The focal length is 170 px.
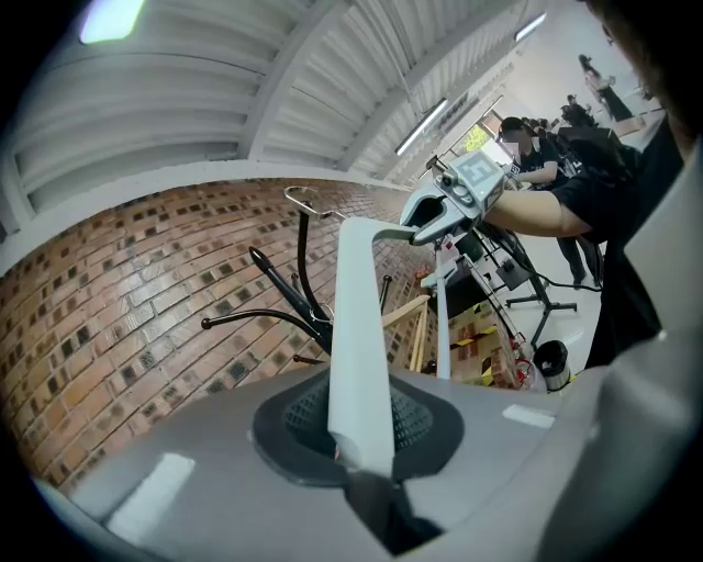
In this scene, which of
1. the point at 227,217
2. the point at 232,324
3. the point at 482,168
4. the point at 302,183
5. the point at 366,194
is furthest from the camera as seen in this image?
the point at 366,194

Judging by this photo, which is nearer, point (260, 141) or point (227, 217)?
point (227, 217)

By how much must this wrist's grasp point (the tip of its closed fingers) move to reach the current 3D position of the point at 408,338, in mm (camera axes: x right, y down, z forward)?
(312, 273, 778)

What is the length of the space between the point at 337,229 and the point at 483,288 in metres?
1.103

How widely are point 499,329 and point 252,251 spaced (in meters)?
1.199

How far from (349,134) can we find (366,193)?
2.874 feet

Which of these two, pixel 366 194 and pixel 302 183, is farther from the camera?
pixel 366 194

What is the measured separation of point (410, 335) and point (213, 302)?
95.0 centimetres

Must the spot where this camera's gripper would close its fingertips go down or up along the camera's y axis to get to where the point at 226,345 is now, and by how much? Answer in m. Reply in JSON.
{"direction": "down", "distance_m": 0.135}

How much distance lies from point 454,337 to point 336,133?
2.450m

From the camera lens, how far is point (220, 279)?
486 millimetres

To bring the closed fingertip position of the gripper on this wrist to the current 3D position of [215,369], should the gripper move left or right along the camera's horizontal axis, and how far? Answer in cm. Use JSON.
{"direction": "left", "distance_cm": 38.3}

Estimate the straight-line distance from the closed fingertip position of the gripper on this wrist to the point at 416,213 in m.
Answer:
0.278

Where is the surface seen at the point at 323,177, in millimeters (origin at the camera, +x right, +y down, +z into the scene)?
(-289, -1068, 1518)

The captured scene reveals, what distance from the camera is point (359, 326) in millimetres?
93

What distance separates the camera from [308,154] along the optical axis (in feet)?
5.348

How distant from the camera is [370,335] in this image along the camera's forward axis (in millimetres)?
90

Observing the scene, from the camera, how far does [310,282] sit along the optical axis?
2.345 ft

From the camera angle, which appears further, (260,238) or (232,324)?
(260,238)

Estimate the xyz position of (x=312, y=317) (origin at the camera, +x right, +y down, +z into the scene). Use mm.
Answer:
(-73, 67, 298)

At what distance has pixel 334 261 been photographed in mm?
887

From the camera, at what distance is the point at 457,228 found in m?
0.257

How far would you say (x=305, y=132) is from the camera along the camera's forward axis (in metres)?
1.322

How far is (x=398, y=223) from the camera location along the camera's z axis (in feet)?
6.854

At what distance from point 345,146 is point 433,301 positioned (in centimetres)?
231.7

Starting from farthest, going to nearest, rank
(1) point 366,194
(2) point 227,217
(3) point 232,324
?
(1) point 366,194, (2) point 227,217, (3) point 232,324

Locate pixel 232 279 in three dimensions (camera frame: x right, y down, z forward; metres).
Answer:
(-0.423, -0.007, 0.513)
